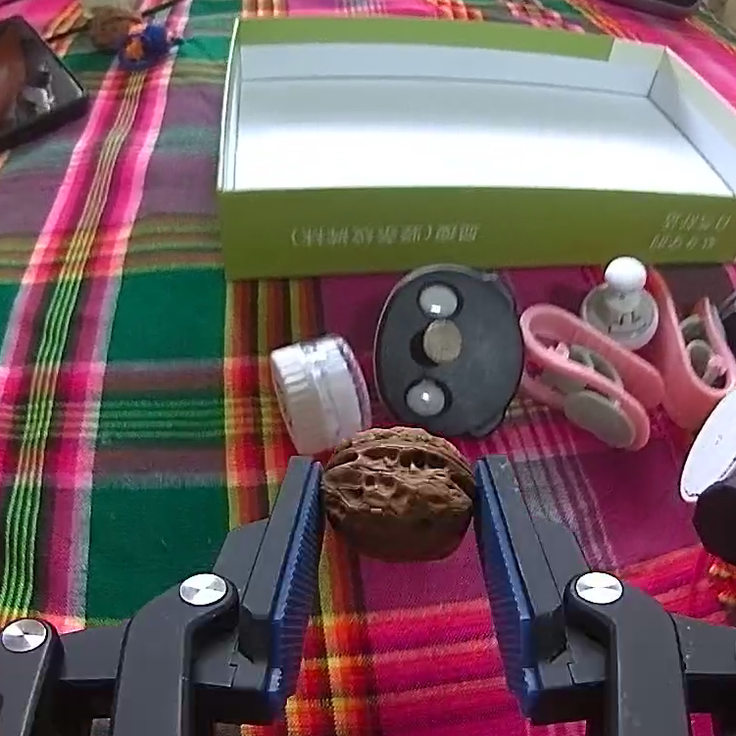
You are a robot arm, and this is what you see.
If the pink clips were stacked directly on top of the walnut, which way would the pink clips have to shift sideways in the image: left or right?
Left
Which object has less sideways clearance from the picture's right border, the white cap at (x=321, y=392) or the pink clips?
The pink clips
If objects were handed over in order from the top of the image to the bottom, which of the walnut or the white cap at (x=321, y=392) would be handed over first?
The white cap
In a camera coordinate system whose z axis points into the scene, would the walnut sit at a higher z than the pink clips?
No
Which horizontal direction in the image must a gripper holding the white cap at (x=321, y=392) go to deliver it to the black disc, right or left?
Right
